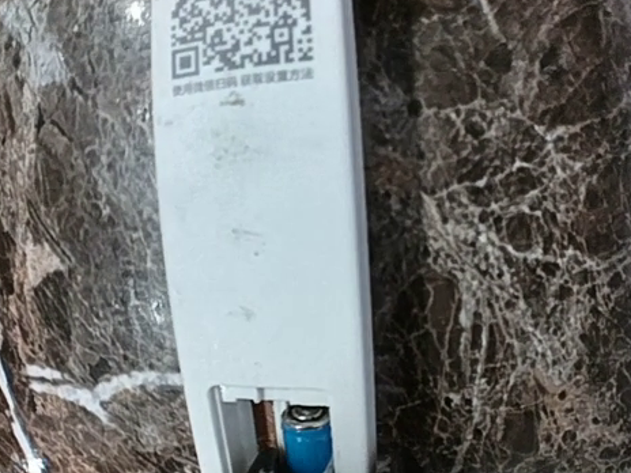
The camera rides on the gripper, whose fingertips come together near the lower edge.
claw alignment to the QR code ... 16 millimeters left / 91 millimeters up
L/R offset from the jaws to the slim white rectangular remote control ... 12 millimeters left
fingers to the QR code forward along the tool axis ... 18 millimeters
